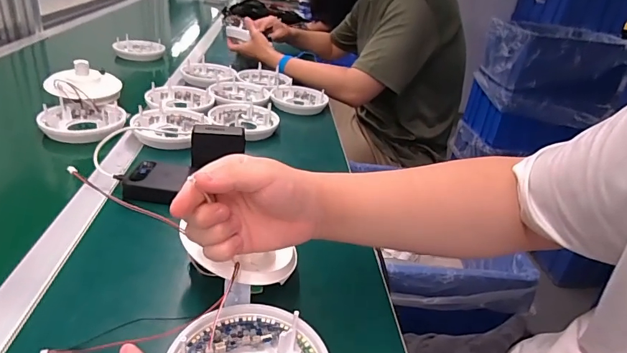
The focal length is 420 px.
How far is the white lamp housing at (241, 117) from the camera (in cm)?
80.1
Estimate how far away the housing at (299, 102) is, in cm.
95.3
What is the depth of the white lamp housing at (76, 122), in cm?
70.9
